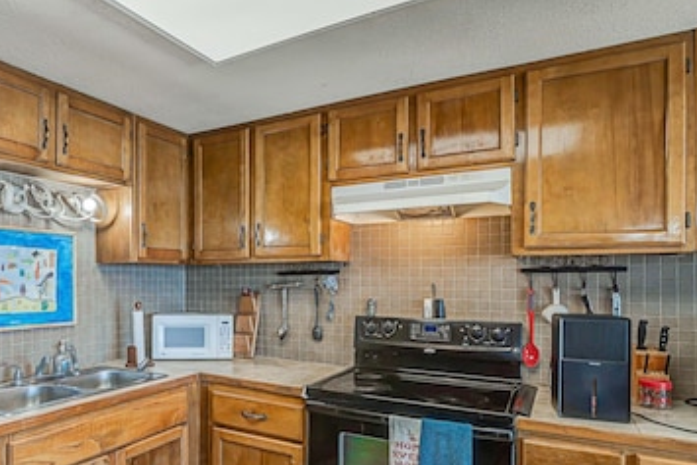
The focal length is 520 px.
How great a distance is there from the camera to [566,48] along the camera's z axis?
6.87ft

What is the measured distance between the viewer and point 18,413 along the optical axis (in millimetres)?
1528

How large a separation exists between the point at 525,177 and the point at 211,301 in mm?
1866

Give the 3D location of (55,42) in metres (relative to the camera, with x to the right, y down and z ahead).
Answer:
(-1.02, -0.66, 1.67)

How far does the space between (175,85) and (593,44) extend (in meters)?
1.59

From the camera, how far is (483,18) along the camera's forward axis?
5.84 ft

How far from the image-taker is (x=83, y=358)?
95.0 inches

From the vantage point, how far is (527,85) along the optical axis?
87.1 inches

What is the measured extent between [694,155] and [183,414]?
2210 millimetres

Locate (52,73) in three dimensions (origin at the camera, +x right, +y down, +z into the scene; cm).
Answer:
(-120, -64, 192)

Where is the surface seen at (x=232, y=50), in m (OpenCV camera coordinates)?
(-0.41, -0.63, 1.77)

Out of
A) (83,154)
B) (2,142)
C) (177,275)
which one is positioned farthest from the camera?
(177,275)

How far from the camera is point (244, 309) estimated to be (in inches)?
115

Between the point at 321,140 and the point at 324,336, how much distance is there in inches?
40.7

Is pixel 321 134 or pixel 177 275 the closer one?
pixel 321 134

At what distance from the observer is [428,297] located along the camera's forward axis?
2.58 m

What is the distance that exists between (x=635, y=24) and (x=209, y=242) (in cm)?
202

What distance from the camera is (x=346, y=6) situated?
154 cm

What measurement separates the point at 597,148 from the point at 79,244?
2.32 metres

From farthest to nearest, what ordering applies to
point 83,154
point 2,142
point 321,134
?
point 321,134
point 83,154
point 2,142

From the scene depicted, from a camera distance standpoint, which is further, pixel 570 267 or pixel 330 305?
pixel 330 305

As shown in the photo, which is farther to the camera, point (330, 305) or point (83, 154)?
point (330, 305)

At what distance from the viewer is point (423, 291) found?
2.60m
